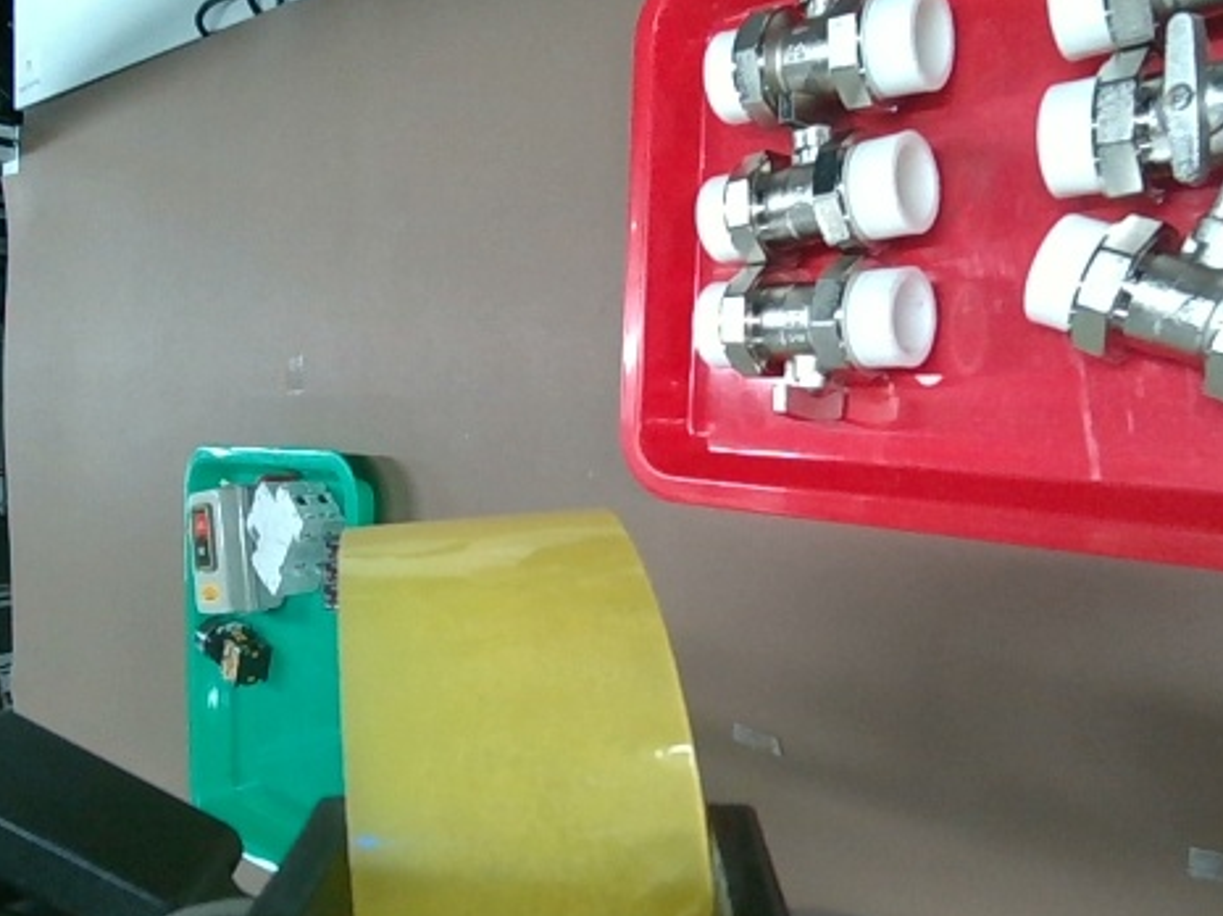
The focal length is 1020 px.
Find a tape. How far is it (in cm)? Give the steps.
Location: (527, 809)
Opposite edges: (351, 827), (703, 808)
Size in pixels = sqrt((703 - 351)**2 + (827 - 808)**2) = 353 px
Actual size ~ 4.7 cm
Depth = focal length * actual size / size in pixels = 1020 * 4.7 / 353 = 13.6 cm
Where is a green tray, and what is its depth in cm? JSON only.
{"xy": [264, 738], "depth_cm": 84.2}
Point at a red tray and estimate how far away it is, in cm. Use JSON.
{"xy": [1016, 440], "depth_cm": 41.0}
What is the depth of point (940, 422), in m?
0.43
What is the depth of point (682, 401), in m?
0.52
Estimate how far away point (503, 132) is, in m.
0.62
